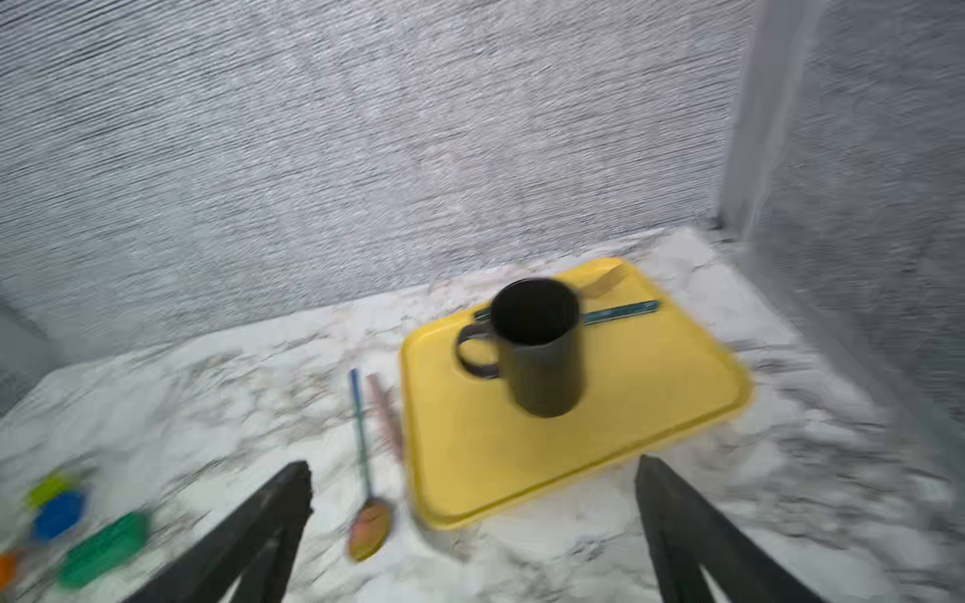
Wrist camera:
- how much to move the arm left or right and up or down so it lines up with the spoon near (x=370, y=528)
Give it in m. Roughly is fine. Format: JSON Use signs: + is right and down.
- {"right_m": -0.08, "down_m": 0.20}
